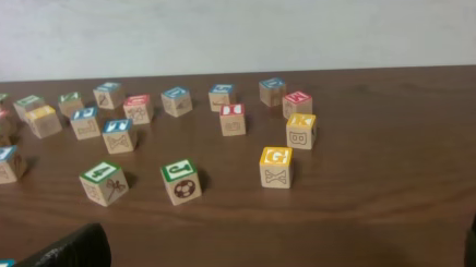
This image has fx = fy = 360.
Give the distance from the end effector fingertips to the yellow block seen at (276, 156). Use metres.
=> Around 0.263 m, I'd say.
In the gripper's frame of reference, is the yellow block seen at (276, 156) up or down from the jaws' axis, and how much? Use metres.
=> Shift 0.109 m down.
